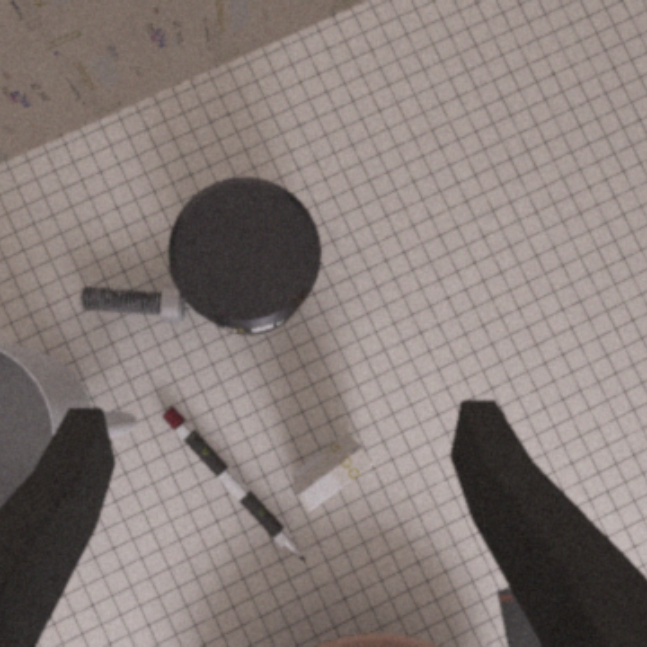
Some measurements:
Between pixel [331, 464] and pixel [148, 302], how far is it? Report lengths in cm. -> 14.9 cm
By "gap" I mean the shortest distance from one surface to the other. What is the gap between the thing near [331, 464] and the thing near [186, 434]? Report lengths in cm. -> 2.4 cm
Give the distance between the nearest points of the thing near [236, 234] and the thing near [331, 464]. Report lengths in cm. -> 8.2 cm
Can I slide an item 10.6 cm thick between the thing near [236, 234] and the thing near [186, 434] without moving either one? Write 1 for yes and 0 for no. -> 0
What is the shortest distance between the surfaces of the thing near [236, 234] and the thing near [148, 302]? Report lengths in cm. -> 0.5 cm
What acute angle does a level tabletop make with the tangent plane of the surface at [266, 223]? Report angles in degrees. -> 0°
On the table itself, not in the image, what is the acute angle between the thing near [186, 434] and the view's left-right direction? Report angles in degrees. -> 47°
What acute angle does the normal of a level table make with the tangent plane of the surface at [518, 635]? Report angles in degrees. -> 81°
